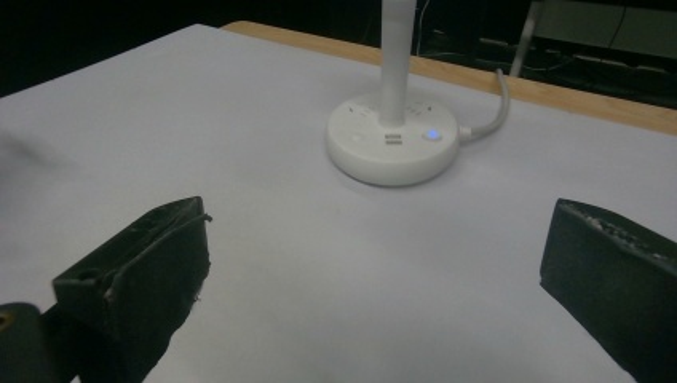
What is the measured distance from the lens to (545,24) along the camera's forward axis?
175.5cm

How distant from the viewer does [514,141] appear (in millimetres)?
332

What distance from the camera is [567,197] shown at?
0.275m

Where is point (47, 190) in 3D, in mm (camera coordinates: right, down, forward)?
(-258, 0, 306)

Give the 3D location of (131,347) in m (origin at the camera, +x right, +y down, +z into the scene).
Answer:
(-0.036, 0.027, 0.060)

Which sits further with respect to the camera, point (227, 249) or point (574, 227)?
point (227, 249)

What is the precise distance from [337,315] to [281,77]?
0.337m

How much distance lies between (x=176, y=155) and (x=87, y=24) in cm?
51.3

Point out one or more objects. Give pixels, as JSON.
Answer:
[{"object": "white cable", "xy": [500, 120]}]

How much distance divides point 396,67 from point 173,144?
23.3 centimetres

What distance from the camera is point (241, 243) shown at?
10.00 inches

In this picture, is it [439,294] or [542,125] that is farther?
[542,125]

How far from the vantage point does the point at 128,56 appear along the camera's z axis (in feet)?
1.721

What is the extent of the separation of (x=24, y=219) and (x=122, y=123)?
0.468ft

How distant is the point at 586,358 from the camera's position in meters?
0.186

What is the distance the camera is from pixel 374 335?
0.200 m

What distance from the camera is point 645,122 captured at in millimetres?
375

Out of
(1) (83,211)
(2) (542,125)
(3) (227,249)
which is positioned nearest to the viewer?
(3) (227,249)
